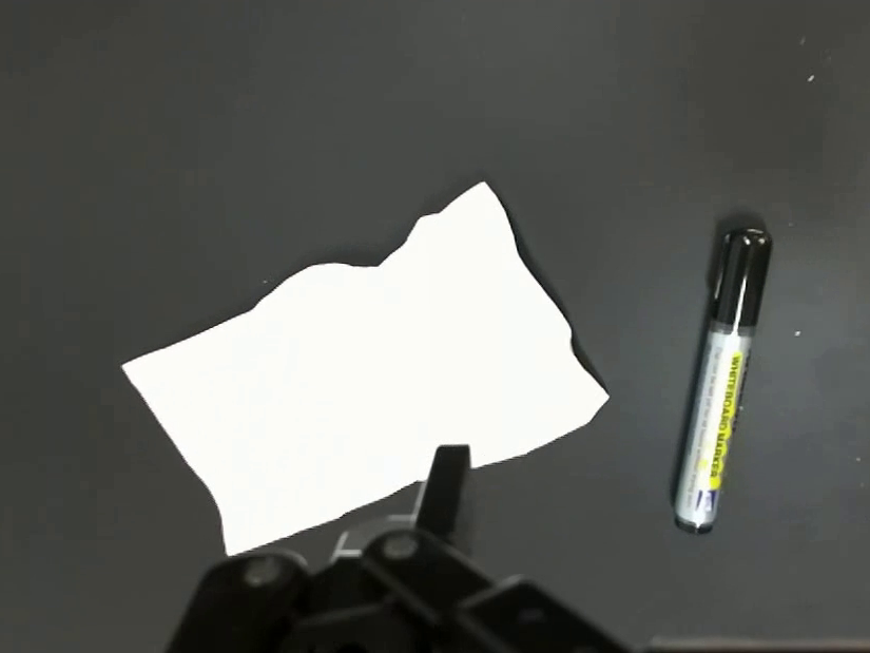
<question>Considering the location of the marker at column 734, row 307, what displacement along the camera's left/right, up/down and forward/back would the white paper at column 402, row 357 need to reach it? (in centimeters)</question>
<answer>13.6cm right, then 1.8cm up, then 3.6cm back</answer>
<question>Is the white paper at column 402, row 357 too wide for gripper fingers that max out at 4.9cm? Reply YES or NO.</question>
<answer>YES</answer>
